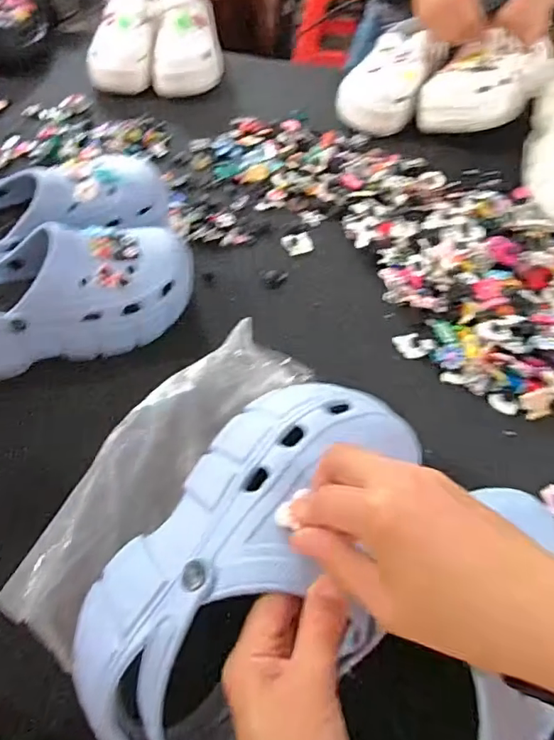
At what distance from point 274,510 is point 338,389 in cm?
10.3

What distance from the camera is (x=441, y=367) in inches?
20.91

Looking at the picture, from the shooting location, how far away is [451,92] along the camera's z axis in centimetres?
69.3

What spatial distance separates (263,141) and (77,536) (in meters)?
0.574

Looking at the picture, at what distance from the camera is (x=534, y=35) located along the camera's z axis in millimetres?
726

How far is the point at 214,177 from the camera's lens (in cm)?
66.7

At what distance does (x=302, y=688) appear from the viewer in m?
0.275

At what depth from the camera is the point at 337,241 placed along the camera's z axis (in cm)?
61.8

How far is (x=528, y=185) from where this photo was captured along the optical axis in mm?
669

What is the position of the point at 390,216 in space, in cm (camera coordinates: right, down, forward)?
(13.5, -19.2, 62.3)

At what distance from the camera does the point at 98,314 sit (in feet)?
1.512

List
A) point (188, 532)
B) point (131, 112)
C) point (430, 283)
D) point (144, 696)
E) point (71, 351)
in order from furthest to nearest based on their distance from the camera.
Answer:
point (131, 112), point (430, 283), point (71, 351), point (188, 532), point (144, 696)

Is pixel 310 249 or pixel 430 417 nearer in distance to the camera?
pixel 430 417

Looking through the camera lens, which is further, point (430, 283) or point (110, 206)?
point (430, 283)

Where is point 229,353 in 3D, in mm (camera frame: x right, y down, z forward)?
(-47, -19, 477)

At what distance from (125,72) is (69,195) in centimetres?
38.3

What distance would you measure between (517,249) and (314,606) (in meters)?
0.478

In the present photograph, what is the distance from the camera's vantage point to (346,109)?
718 mm

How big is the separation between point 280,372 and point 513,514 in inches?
7.91

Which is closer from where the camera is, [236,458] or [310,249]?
[236,458]

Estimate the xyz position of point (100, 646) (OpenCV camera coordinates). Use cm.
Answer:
(-10.1, 15.0, 30.5)

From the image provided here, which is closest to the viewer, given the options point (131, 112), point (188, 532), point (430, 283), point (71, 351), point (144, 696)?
point (144, 696)

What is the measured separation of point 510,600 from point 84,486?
0.270m
